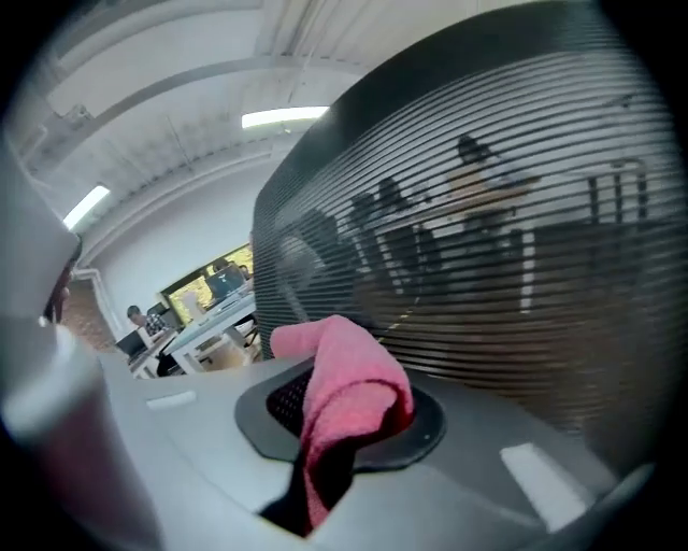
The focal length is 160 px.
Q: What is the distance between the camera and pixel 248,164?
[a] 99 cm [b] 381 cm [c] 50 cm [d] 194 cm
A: d
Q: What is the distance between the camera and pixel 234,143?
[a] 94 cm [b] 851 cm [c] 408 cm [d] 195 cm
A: d
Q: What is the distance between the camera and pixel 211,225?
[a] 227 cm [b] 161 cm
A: a
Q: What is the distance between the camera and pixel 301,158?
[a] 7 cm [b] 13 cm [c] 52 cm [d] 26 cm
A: b
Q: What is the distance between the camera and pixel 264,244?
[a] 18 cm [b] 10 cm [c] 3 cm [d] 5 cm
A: a
